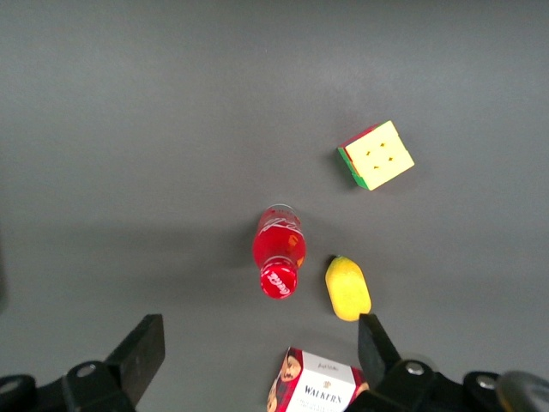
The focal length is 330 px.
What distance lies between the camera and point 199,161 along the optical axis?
0.415m

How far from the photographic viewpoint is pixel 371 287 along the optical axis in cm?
44.5

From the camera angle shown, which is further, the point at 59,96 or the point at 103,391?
the point at 59,96

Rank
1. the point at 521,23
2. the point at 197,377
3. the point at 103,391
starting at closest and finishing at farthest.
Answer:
the point at 103,391, the point at 521,23, the point at 197,377

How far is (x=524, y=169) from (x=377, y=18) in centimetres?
26.7

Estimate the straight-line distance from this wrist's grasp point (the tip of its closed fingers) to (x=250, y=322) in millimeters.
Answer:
318

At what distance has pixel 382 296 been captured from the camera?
44.8 cm

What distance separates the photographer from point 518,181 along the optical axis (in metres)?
0.422

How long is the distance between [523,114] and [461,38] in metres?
0.124

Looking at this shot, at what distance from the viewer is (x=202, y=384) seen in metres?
0.470

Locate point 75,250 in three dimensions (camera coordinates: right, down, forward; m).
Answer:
(-0.269, 0.058, 0.434)

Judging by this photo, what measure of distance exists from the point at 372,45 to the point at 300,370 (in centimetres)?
41.4

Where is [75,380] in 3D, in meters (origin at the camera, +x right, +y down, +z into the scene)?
(-0.058, 0.050, 0.093)

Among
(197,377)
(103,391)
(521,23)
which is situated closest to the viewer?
(103,391)

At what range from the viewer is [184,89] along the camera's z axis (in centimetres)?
40.0

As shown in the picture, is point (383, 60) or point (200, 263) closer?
point (383, 60)

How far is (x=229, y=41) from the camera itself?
39.0 centimetres

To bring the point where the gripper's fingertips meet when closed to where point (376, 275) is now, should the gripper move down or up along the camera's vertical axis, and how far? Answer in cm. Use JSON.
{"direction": "down", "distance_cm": 4.0}

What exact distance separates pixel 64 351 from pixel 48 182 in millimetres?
238

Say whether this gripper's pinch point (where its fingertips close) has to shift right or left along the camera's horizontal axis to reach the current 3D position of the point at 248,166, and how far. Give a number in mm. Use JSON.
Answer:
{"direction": "left", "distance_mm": 28}

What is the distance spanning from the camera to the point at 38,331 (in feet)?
1.491

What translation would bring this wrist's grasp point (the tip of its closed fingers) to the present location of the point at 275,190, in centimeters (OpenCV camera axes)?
(0.6, -7.3, 26.7)

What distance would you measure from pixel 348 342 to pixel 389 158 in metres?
0.261

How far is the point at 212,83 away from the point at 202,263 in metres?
0.228

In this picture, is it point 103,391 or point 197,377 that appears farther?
point 197,377

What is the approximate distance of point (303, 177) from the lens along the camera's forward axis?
419 mm

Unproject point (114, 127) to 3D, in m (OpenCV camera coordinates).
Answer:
(-0.203, -0.098, 0.407)
